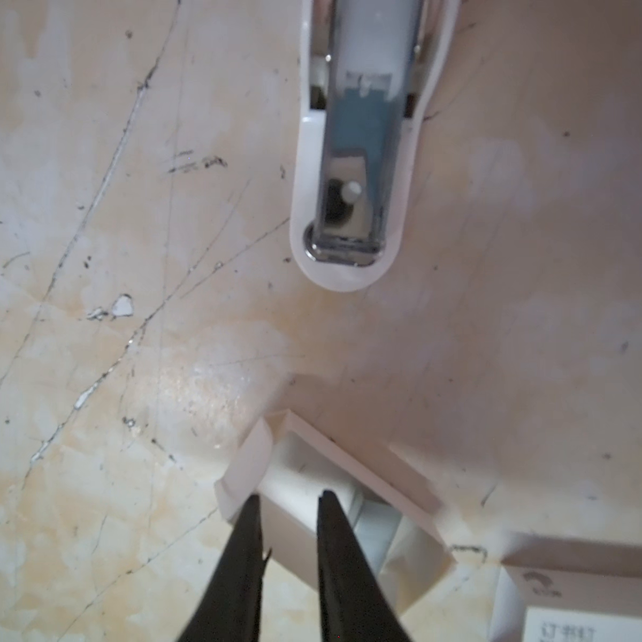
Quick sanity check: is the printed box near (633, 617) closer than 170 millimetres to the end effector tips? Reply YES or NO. YES
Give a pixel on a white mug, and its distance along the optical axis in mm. Not found
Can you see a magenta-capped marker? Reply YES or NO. NO
